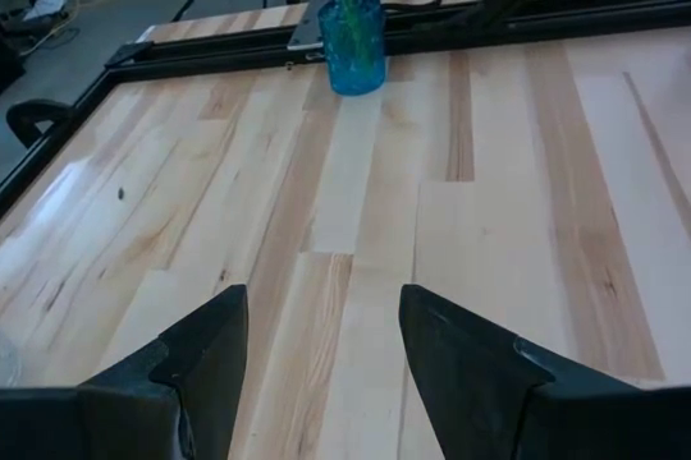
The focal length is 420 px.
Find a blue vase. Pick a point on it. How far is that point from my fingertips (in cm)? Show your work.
Where the fingertips would meet: at (324, 306), depth ≈ 11.0 cm
Blue vase: at (346, 36), depth ≈ 41.6 cm
Forward = object depth − fingertip depth = 41.6 − 11.0 = 30.6 cm
Right of the fingertips ≈ 5.1 cm
Down from the fingertips ≈ -21.9 cm
Total distance = √(forward² + right² + down²) = √(30.6² + 5.1² + (-21.9)²) = 38.0 cm
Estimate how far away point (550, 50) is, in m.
0.428
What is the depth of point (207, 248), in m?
0.362
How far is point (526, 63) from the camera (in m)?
0.424
